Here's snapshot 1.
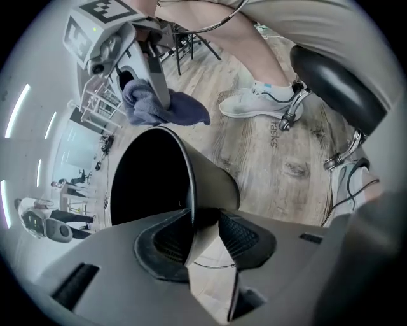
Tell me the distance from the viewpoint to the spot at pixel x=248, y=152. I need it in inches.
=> 12.1 inches
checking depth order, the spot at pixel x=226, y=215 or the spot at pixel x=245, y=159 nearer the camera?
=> the spot at pixel x=226, y=215
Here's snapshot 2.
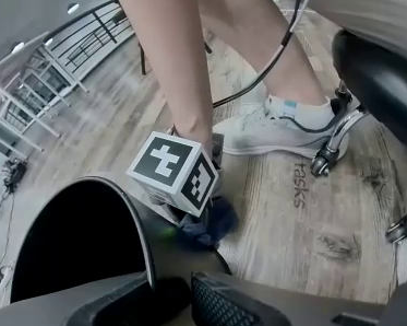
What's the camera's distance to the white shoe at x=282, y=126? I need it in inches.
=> 12.4 inches
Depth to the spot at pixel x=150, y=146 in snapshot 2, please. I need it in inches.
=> 7.3 inches
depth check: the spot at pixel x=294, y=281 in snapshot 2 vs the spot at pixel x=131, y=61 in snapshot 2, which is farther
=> the spot at pixel x=131, y=61 in snapshot 2
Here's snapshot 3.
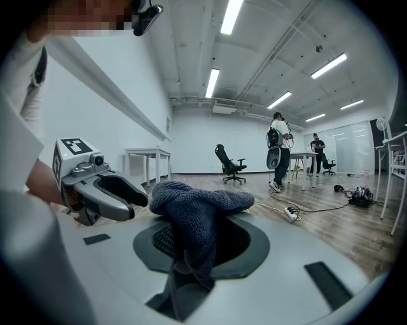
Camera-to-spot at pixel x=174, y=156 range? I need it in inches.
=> 159.4 inches
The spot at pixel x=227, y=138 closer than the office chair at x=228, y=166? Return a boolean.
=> false
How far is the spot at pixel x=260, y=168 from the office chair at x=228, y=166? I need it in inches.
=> 118.9 inches
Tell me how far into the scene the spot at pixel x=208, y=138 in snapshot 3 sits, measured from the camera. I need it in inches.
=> 166.0 inches
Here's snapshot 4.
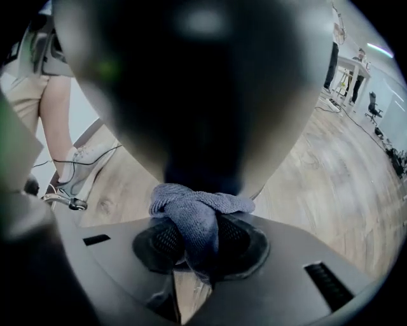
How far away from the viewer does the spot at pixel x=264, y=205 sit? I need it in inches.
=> 5.4 inches
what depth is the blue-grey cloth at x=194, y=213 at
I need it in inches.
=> 2.7 inches
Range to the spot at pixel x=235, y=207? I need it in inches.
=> 3.2 inches
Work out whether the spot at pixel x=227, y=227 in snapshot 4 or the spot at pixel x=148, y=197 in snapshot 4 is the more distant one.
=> the spot at pixel x=148, y=197 in snapshot 4
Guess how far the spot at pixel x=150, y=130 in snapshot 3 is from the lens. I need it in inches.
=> 87.8 inches
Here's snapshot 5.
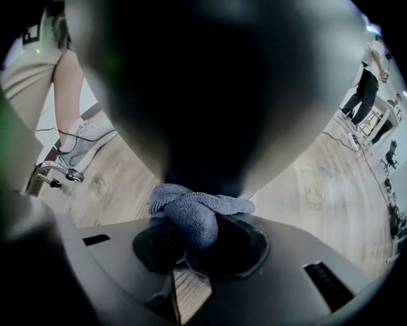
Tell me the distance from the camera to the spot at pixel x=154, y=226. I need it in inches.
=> 2.4 inches
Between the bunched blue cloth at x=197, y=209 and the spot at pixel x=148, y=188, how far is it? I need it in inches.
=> 5.6 inches
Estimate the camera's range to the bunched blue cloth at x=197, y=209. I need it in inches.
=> 3.0 inches
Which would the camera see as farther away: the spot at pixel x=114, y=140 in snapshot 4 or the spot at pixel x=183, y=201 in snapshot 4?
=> the spot at pixel x=114, y=140 in snapshot 4
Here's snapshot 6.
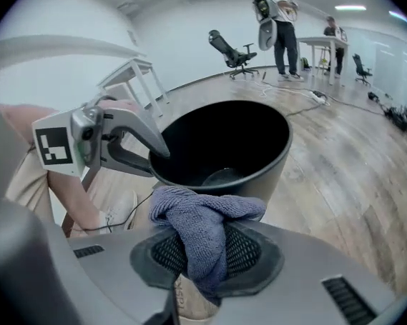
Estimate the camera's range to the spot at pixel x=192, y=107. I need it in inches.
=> 44.7 inches
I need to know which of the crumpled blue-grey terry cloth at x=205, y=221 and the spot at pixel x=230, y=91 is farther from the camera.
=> the spot at pixel x=230, y=91
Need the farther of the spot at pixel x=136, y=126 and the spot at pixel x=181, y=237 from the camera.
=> the spot at pixel x=136, y=126
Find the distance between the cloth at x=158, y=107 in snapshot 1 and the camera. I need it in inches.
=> 3.8 inches
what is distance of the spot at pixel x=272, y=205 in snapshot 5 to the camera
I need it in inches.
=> 5.5 inches
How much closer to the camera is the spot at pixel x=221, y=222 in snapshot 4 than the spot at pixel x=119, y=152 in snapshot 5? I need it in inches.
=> 6.4 inches
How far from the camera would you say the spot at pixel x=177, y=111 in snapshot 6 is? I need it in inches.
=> 47.6 inches
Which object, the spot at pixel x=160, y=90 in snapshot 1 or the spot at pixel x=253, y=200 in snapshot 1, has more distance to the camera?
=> the spot at pixel x=253, y=200 in snapshot 1
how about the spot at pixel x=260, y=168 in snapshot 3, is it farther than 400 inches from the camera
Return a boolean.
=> false
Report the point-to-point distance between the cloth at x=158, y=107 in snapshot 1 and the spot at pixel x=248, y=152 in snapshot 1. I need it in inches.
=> 11.6 inches
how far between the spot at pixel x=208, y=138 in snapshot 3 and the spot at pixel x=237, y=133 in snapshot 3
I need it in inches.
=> 57.6 inches
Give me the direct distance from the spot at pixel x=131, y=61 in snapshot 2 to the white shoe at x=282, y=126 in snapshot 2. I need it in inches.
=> 67.6 inches
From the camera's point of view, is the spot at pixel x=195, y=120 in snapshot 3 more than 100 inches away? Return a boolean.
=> true
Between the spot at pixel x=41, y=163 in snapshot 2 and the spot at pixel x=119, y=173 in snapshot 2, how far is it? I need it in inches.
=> 44.2 inches
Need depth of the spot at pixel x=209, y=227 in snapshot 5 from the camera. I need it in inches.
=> 3.0 inches
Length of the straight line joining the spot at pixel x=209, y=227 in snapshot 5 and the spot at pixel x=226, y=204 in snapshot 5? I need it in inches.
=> 1.1 inches
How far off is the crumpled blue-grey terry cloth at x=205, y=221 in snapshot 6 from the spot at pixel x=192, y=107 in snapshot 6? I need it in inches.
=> 49.5 inches
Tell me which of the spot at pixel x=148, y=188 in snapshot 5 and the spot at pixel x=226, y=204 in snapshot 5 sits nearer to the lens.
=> the spot at pixel x=226, y=204 in snapshot 5
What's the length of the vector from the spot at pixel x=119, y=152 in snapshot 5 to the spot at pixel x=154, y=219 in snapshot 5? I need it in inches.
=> 11.0 inches
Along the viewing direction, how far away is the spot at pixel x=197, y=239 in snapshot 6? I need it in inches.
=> 2.8 inches
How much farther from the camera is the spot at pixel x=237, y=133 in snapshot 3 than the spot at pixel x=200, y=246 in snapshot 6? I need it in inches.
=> 168.6 inches
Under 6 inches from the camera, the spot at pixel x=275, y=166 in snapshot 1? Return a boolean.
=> false
